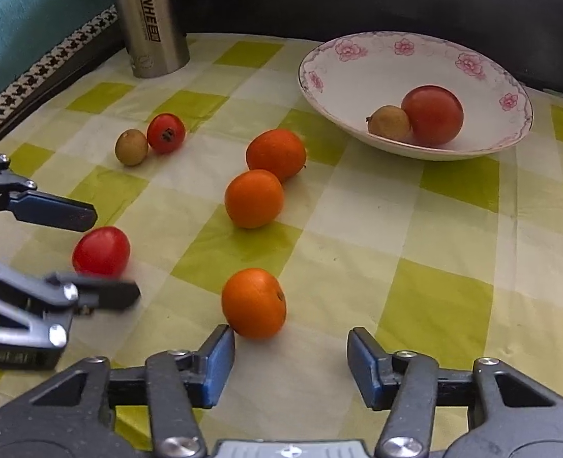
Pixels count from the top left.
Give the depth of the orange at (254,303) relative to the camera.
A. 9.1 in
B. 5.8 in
B

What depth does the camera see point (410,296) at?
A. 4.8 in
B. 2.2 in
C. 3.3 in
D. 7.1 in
D

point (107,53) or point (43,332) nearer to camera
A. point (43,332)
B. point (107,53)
A

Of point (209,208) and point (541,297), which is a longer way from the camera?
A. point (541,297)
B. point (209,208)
B

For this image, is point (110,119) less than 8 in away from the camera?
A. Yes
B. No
B

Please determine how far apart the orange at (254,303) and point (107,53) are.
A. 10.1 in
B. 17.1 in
B

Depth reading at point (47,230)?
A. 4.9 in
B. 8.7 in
B

